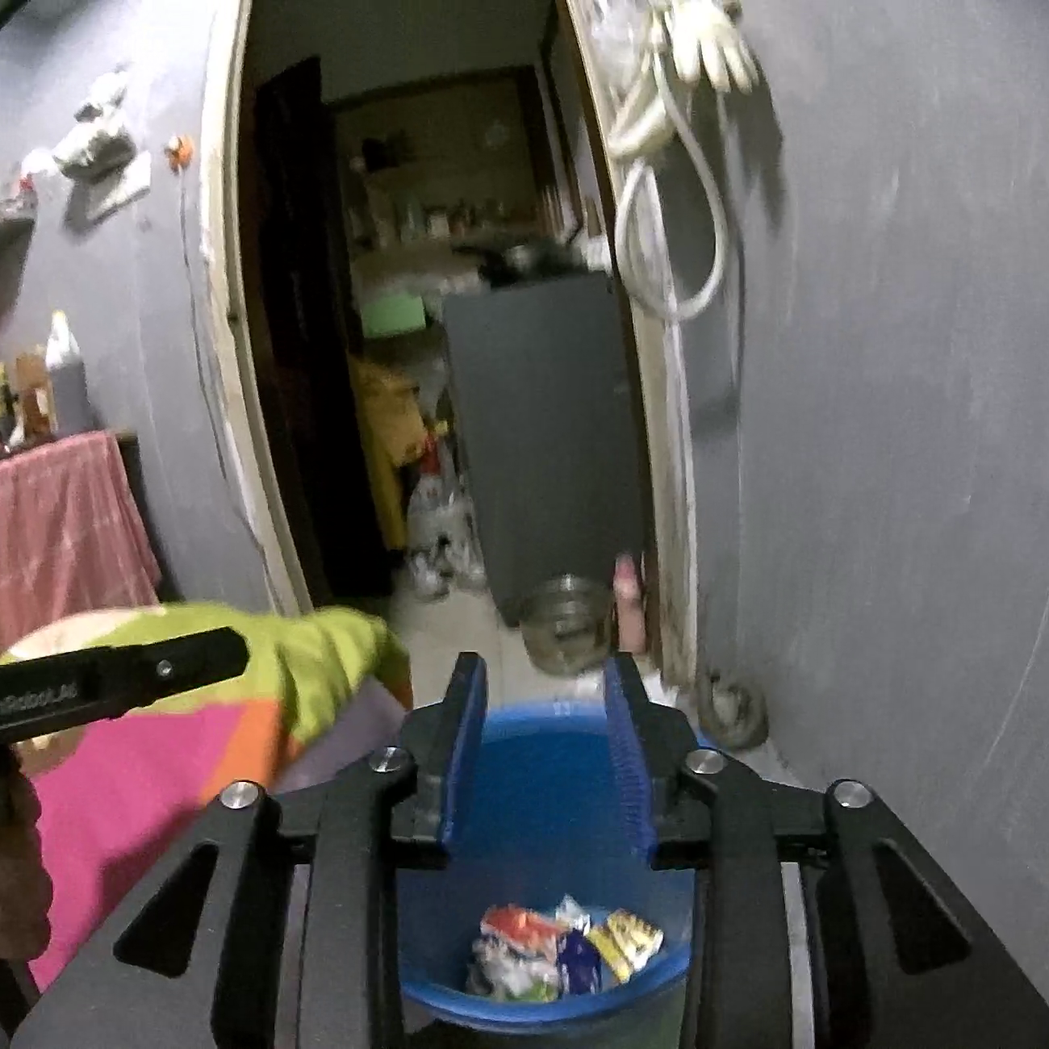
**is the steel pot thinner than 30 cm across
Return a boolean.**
True

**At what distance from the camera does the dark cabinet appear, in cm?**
Maybe 113.5 cm.

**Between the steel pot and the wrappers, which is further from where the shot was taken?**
The steel pot, I'd say.

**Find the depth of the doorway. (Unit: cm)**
Looks like 105.0 cm.

